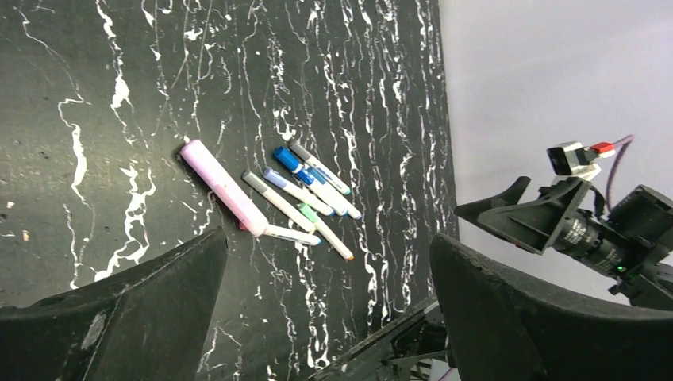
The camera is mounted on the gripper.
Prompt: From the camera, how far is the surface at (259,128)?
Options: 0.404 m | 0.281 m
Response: 0.404 m

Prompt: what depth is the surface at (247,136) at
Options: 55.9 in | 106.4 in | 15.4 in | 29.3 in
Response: 15.4 in

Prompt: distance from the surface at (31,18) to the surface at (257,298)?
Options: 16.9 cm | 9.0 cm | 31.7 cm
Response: 31.7 cm

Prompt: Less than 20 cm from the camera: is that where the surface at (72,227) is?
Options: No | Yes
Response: No

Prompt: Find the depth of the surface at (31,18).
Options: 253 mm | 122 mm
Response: 253 mm

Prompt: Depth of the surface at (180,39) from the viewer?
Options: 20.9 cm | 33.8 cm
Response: 33.8 cm

